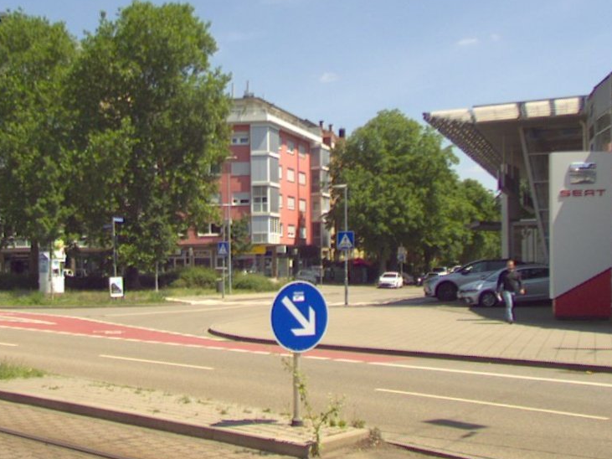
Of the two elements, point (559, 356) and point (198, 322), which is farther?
point (198, 322)

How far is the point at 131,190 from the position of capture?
5543 cm

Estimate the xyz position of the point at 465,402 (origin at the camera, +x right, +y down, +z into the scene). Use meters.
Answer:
(1.78, 1.95, 10.15)

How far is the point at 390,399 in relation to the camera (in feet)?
33.4

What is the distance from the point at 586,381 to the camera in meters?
13.0

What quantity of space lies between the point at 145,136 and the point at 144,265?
8.56 meters

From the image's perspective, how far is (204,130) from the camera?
52950mm

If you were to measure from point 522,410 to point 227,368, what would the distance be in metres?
5.38

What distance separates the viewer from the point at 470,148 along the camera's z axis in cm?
4293

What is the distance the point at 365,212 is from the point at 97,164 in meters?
37.7

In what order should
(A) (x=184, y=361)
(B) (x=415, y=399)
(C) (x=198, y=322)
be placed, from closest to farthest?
1. (B) (x=415, y=399)
2. (A) (x=184, y=361)
3. (C) (x=198, y=322)

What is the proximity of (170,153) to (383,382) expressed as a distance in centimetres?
4261

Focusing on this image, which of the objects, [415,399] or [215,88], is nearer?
[415,399]

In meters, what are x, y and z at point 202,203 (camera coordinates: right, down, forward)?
(-7.26, -1.78, 57.41)

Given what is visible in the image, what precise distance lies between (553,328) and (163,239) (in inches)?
1166

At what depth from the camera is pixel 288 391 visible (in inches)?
418

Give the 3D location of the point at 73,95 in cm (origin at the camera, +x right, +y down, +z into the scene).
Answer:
(-1457, -824, 5095)

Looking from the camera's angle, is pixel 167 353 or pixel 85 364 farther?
pixel 167 353

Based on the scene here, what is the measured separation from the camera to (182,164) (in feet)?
197

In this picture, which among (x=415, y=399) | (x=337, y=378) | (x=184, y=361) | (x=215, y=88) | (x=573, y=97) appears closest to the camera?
(x=415, y=399)

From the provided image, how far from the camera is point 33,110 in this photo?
2212 inches

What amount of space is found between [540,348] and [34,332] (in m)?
12.6

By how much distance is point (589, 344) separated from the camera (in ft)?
57.9
